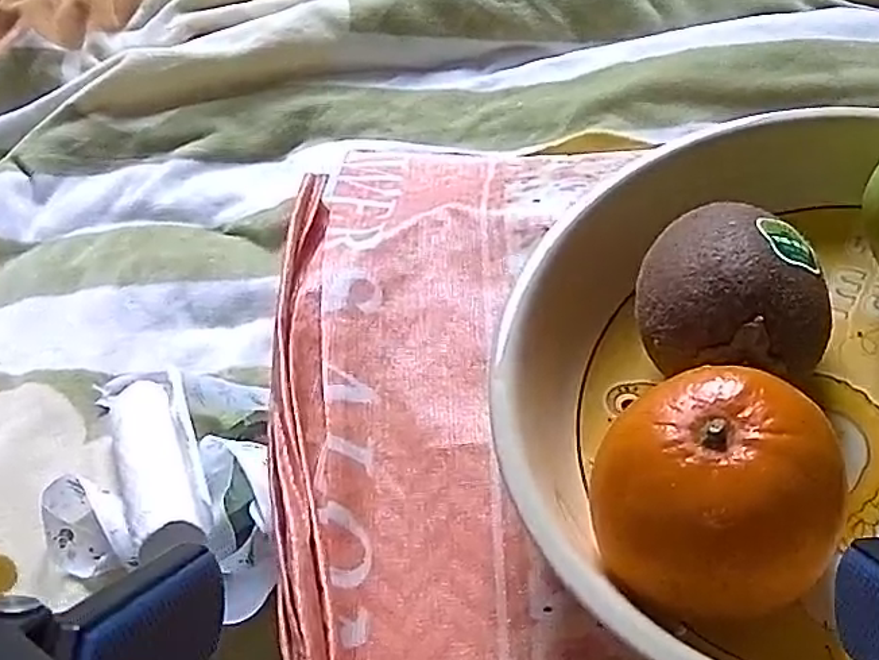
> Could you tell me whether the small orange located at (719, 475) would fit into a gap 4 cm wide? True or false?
False.
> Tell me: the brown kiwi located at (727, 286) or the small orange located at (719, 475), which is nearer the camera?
The nearer one is the small orange.
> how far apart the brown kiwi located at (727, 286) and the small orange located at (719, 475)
Looks like 0.057 m.
